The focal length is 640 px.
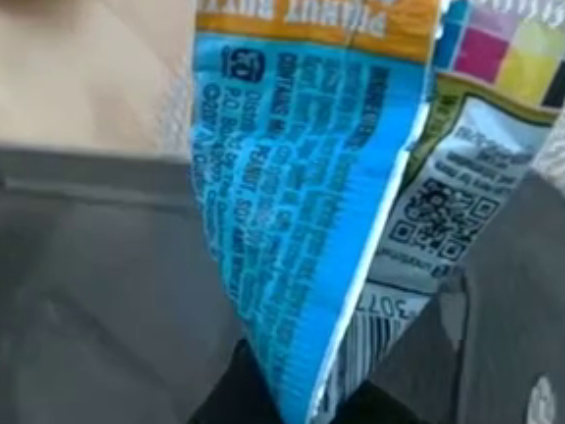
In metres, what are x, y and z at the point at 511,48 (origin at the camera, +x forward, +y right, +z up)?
(0.086, 0.029, 0.021)

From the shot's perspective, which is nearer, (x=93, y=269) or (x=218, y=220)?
(x=218, y=220)

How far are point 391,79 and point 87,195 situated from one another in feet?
0.523

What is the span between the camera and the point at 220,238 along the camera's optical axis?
0.085 meters

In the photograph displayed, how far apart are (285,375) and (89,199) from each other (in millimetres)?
158

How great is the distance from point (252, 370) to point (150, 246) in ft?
0.437

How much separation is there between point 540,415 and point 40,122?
19.3cm

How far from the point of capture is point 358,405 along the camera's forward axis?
7.8 centimetres

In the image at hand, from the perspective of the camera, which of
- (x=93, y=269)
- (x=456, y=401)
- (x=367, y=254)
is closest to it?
(x=367, y=254)

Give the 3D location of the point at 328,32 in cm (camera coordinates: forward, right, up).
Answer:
(8.3, 0.6, 2.3)

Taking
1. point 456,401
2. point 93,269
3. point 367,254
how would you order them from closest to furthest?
point 367,254 < point 456,401 < point 93,269

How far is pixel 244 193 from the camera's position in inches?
3.32

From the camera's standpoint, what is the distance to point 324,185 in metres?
0.082

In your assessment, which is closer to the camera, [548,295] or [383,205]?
[383,205]

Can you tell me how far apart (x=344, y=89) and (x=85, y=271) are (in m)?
0.156

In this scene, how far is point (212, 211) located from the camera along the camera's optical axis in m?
0.086

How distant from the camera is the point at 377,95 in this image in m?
0.084

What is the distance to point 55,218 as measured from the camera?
0.219m

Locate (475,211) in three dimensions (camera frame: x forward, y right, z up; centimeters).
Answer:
(8.8, 2.6, 0.0)

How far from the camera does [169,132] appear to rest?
0.221 metres

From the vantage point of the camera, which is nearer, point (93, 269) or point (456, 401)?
point (456, 401)

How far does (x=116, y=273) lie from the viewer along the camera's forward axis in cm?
21.4

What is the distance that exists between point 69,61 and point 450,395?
17.3cm
